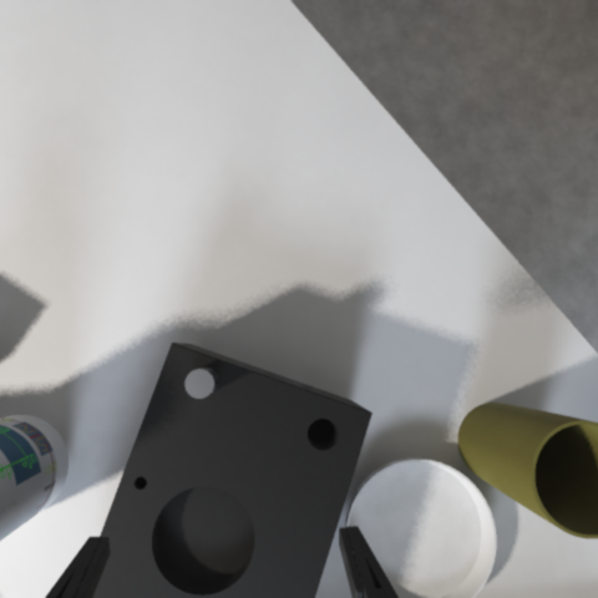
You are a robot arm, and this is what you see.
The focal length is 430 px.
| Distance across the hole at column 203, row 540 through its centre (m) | 0.05 |
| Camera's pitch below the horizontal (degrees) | 82 |
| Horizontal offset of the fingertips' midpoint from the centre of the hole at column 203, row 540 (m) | 0.04 |
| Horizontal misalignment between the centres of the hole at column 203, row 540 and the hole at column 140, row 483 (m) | 0.04 |
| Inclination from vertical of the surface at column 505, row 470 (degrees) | 1 |
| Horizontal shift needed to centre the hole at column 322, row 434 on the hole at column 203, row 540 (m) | 0.08 |
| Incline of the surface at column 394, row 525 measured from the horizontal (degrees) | 0 |
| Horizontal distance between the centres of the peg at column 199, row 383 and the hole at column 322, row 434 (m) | 0.06 |
